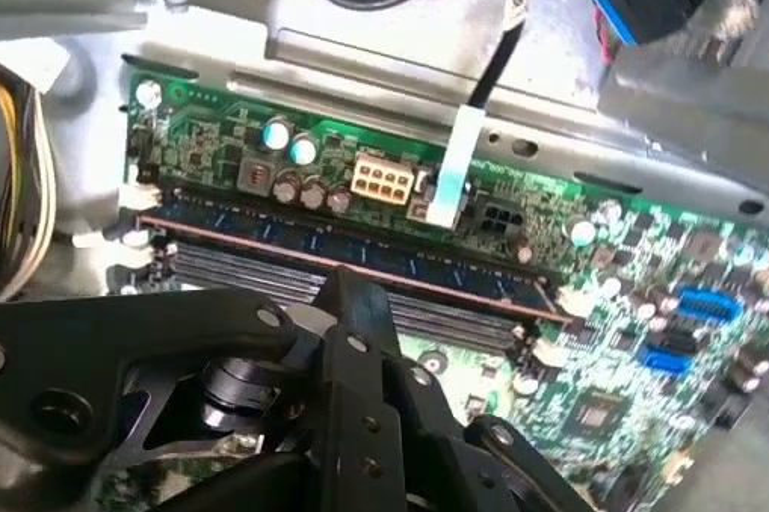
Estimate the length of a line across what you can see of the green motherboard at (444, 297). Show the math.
Actual span ≈ 22.5 cm
Endpoints: (161, 206), (748, 396)
Span in the image = √((748 − 161)² + (396 − 206)²) = 617 px
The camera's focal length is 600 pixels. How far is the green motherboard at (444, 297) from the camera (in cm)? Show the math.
Depth = focal length × actual span ÷ span in the image = 600 × 22.5 ÷ 617 = 21.9 cm
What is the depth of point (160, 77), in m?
0.19
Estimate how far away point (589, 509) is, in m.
0.10
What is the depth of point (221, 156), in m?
0.20
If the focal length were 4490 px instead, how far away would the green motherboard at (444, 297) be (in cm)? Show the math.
Depth = focal length × actual span ÷ span in the image = 4490 × 22.5 ÷ 617 = 163.7 cm
